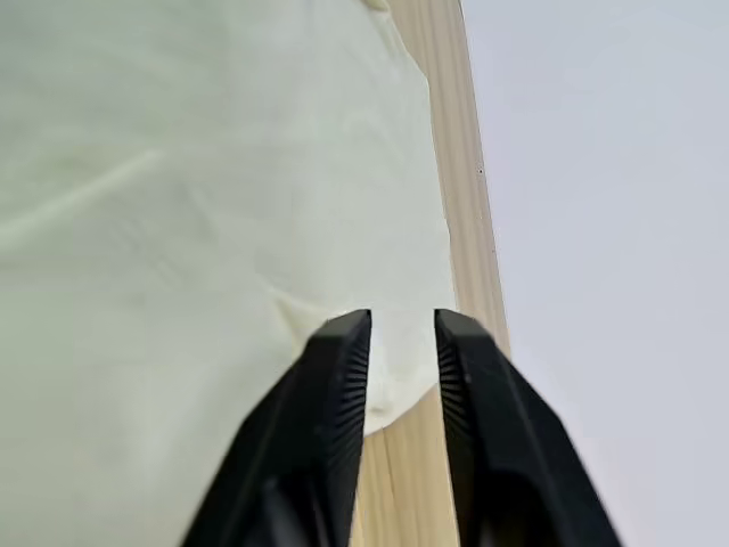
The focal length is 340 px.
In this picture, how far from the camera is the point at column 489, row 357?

approx. 0.069 meters

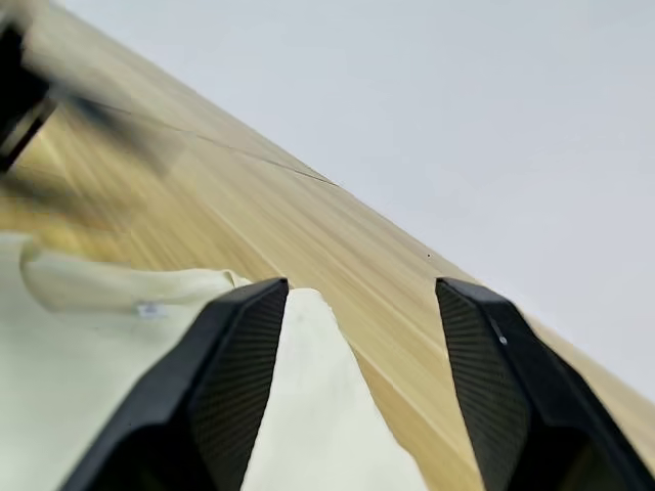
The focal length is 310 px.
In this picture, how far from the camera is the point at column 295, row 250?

approx. 0.373 meters

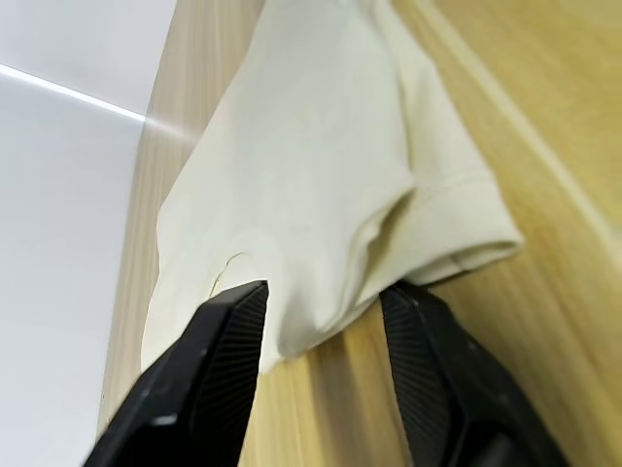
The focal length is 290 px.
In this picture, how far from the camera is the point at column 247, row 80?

approx. 0.222 meters

